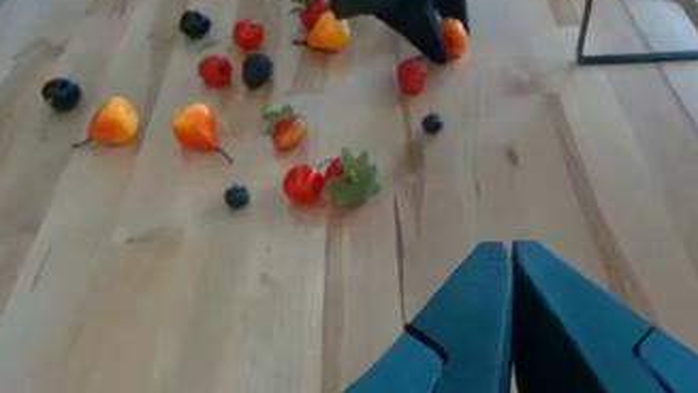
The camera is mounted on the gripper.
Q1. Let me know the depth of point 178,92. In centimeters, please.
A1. 55.2 centimeters

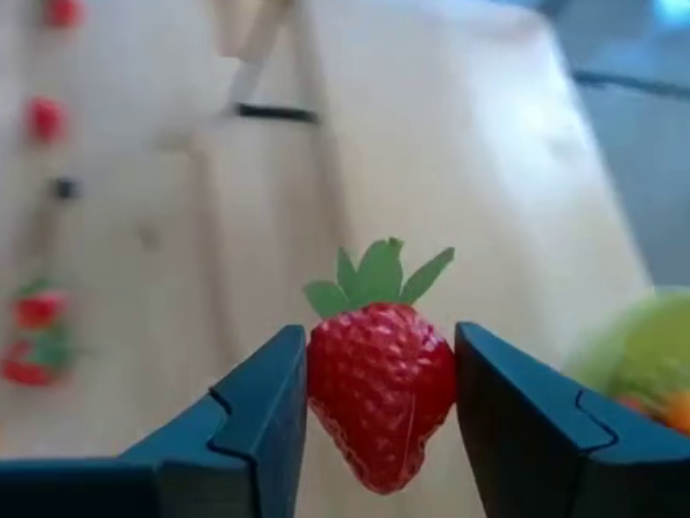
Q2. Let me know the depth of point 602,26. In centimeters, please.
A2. 246.4 centimeters

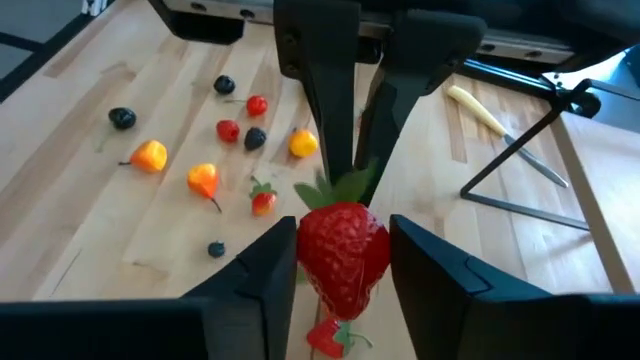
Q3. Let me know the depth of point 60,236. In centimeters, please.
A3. 27.6 centimeters

